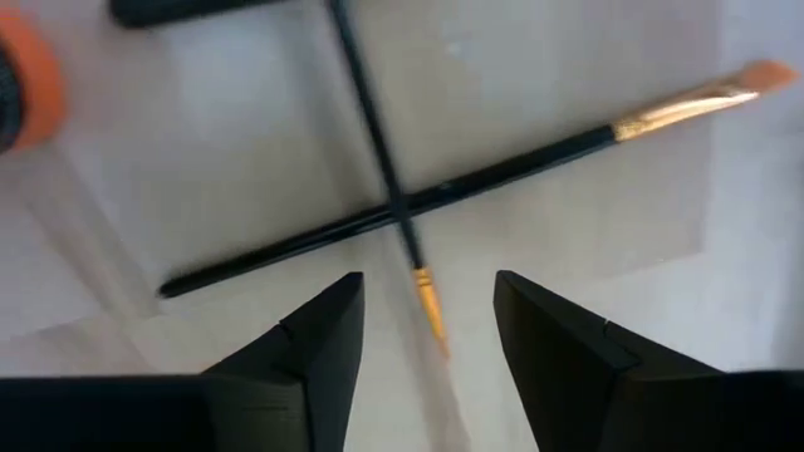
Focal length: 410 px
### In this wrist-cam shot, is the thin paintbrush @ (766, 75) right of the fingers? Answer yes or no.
yes

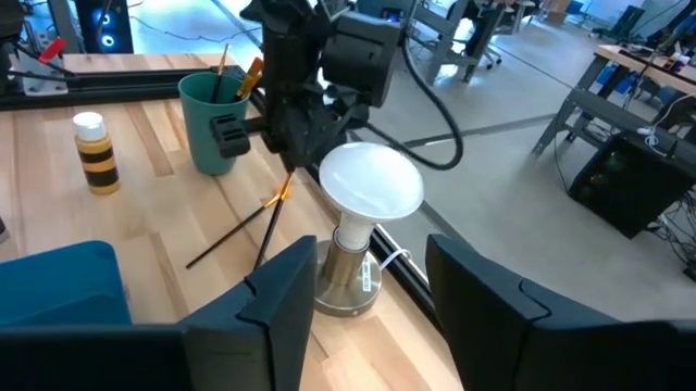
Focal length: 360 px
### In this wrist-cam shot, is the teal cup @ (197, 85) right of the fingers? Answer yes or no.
no

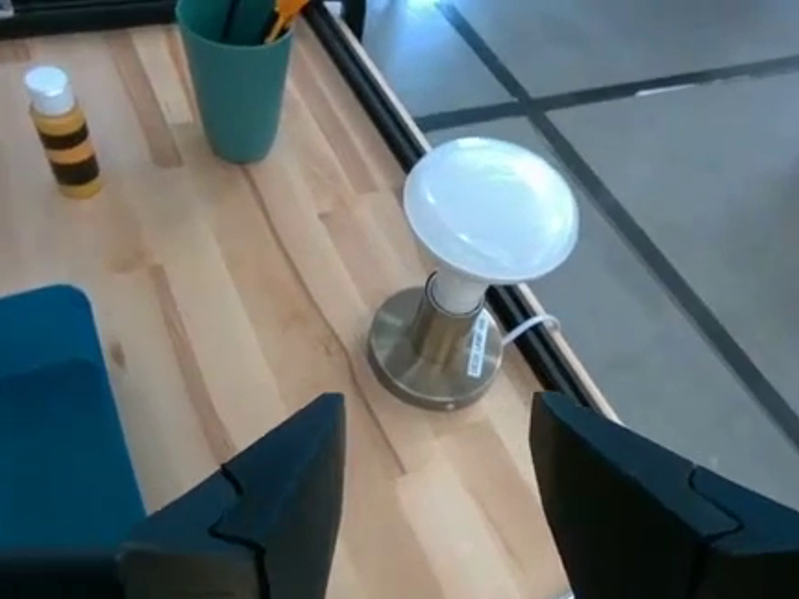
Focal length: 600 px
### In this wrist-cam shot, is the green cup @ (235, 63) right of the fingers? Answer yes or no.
no

